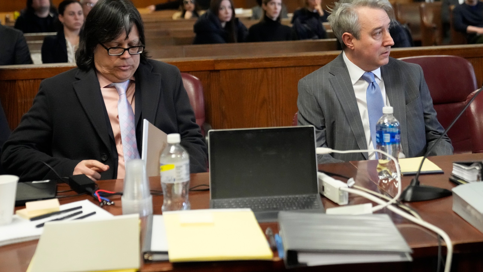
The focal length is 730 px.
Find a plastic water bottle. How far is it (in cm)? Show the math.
Pixel: (175, 175)
Endpoints: (174, 133), (176, 209)
Size in pixels = sqrt((176 - 174)^2 + (209 - 133)^2) = 76 px
Real size ≈ 20.7 cm
Depth = focal length * real size / size in pixels = 730 * 20.7 / 76 = 198.8 cm
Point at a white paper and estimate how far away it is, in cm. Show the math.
Pixel: (152, 147)
Endpoints: (152, 124), (152, 176)
Size in pixels = 176 - 124 = 52 px
Real size ≈ 15.4 cm
Depth = focal length * real size / size in pixels = 730 * 15.4 / 52 = 216.2 cm
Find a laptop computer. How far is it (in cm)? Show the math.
Pixel: (264, 170)
Endpoints: (210, 164), (316, 175)
Size in pixels = sqrt((316 - 210)^2 + (175 - 164)^2) = 107 px
Real size ≈ 29.5 cm
Depth = focal length * real size / size in pixels = 730 * 29.5 / 107 = 201.3 cm
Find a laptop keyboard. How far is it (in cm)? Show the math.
Pixel: (270, 203)
Endpoints: (211, 204), (321, 202)
Size in pixels = sqrt((321 - 211)^2 + (204 - 202)^2) = 110 px
Real size ≈ 29.4 cm
Depth = focal length * real size / size in pixels = 730 * 29.4 / 110 = 195.1 cm
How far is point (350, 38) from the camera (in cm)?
273.9
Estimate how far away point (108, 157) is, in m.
2.494
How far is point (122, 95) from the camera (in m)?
2.540
